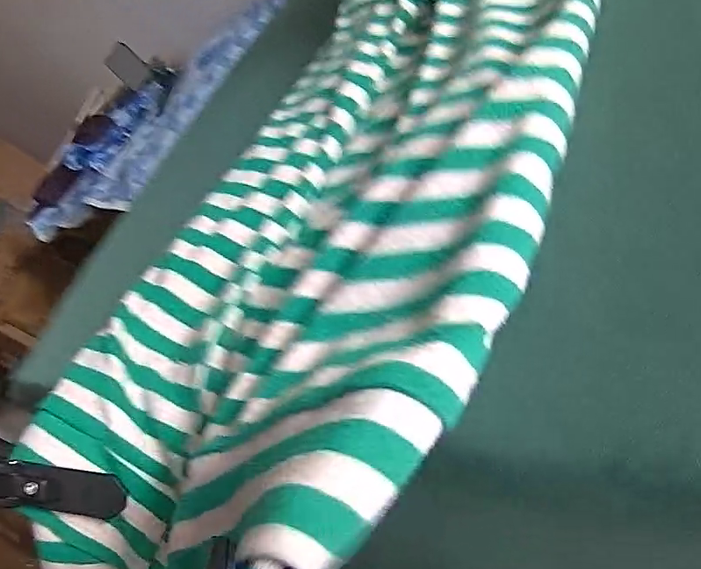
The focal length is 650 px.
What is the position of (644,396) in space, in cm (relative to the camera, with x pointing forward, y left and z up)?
(14.3, -7.0, -2.3)

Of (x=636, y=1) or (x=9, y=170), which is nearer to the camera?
(x=636, y=1)

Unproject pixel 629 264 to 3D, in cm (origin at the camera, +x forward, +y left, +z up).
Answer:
(17.0, -7.7, 0.8)

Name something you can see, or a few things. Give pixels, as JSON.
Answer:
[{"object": "striped garment", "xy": [378, 260]}]

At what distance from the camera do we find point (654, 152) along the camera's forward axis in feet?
0.621

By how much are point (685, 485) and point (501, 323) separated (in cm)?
7.8

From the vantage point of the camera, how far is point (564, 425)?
0.501 feet

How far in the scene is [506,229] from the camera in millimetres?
185

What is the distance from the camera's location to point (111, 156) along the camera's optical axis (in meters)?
0.994

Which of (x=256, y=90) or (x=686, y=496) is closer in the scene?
(x=686, y=496)

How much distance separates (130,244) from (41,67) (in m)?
1.159

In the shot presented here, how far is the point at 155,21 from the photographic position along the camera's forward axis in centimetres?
117.9

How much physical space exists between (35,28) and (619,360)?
1.501 meters

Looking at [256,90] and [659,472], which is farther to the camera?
[256,90]

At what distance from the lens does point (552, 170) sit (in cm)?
20.8

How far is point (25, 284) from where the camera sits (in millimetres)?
1411

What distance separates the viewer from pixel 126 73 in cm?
103.1

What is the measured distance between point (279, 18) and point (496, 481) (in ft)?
2.242
